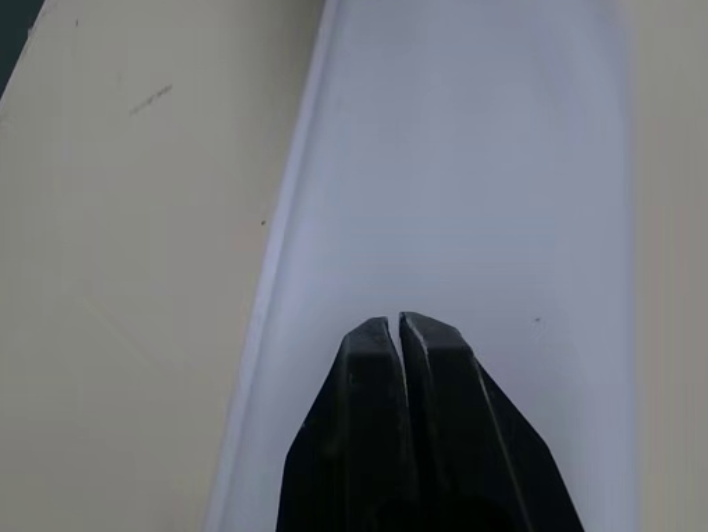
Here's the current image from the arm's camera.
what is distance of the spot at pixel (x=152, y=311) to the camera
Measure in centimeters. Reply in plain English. The z-distance from the camera to the spot at pixel (x=152, y=311) is 13.5cm.
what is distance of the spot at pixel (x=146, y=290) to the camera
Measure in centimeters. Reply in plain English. The z-distance from the camera to the spot at pixel (x=146, y=290) is 13.7cm.
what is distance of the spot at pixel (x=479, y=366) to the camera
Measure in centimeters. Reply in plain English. The z-distance from the camera to the spot at pixel (x=479, y=366) is 7.6cm.
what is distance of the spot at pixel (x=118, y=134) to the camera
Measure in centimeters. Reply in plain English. The z-distance from the camera to the spot at pixel (x=118, y=134) is 15.6cm.
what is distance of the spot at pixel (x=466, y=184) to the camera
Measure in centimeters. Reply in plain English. The z-distance from the camera to the spot at pixel (x=466, y=184) is 12.4cm.
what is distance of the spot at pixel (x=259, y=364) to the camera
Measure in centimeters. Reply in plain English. The z-distance from the camera to the spot at pixel (x=259, y=364) is 11.5cm.
